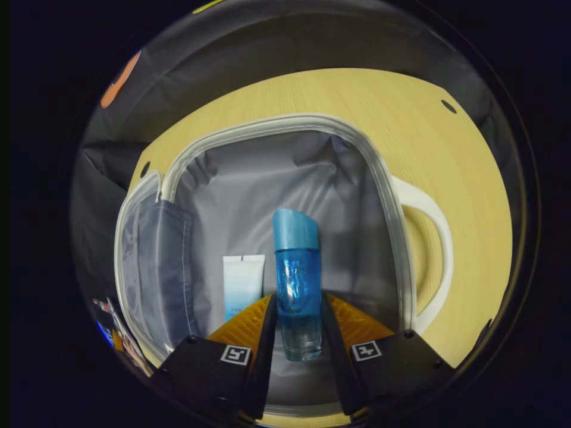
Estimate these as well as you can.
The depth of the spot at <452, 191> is 19 cm.
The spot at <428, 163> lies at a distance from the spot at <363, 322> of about 24 cm.
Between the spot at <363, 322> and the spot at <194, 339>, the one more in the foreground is the spot at <194, 339>.
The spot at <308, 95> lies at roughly 30 cm from the camera.
